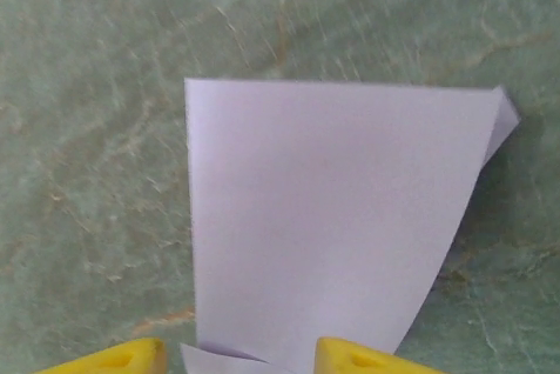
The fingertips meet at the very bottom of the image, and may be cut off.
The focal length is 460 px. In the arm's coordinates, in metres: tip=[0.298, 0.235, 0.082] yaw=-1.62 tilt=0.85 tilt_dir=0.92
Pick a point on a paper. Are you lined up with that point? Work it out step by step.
Paper: pixel (332, 187)
Going straight down, the gripper lands at: (383, 300)
Gap right in the picture ≈ -0.016 m
Gap up in the picture ≈ 0.033 m
Picture right, in the arm's axes = (cos(yaw), sin(yaw)) = (cos(-1.62), sin(-1.62)) = (-0.049, -0.999)
Picture up, in the arm's axes = (-sin(yaw), cos(yaw)) = (0.999, -0.049)
Move = gap right · picture right + gap up · picture up = -0.016 · (-0.049, -0.999) + 0.033 · (0.999, -0.049) = (0.034, 0.014) m
New position = tip + move = (0.298, 0.235) + (0.034, 0.014) = (0.332, 0.249) m
Length of the move = √(0.034² + 0.014²) = 0.037 m
Lined up (within 0.02 m)? 0.037 ≥ 0.02, so no
